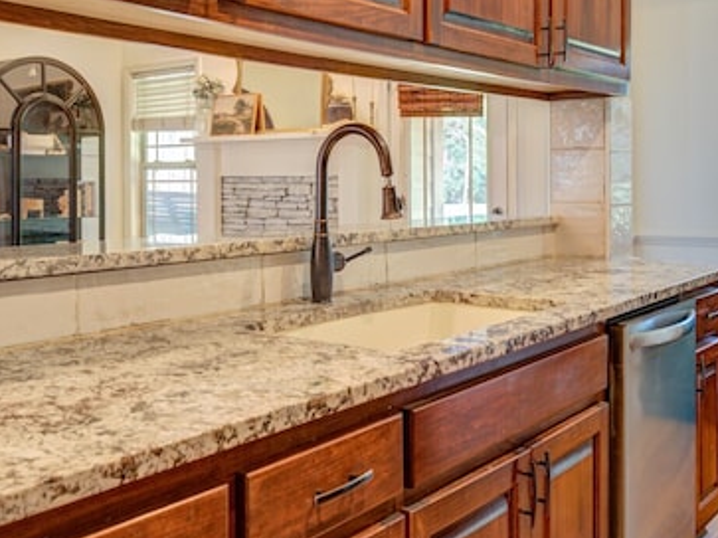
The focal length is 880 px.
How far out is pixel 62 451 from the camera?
92 cm

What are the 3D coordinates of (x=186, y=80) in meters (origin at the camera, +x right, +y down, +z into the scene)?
(-0.92, -1.01, 4.73)

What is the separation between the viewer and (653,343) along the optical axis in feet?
7.11

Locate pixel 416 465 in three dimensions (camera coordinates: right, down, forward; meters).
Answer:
(0.09, 0.31, 1.39)

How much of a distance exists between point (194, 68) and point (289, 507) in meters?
3.92

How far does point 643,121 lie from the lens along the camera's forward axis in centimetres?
559

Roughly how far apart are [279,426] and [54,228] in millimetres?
3682

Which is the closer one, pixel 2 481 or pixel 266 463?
pixel 2 481

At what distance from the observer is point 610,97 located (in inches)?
123

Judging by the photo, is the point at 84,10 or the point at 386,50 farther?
the point at 386,50

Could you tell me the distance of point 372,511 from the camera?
1.31 m

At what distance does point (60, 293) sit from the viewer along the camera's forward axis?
155 centimetres

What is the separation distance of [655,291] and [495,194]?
52.1 inches

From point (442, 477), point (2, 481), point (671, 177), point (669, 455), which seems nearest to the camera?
point (2, 481)

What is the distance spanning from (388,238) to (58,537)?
5.36ft

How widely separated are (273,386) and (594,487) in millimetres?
1057

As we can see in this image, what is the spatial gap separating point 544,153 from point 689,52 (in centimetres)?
262

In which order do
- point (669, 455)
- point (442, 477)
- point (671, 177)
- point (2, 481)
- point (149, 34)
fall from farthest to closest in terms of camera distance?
point (671, 177) → point (669, 455) → point (149, 34) → point (442, 477) → point (2, 481)

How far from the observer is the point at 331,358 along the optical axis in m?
1.41

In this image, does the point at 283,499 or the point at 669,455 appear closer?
the point at 283,499

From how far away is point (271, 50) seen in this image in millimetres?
2026

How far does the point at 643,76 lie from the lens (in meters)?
5.56

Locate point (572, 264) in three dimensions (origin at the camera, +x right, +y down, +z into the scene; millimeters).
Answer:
(719, -15, 2966)
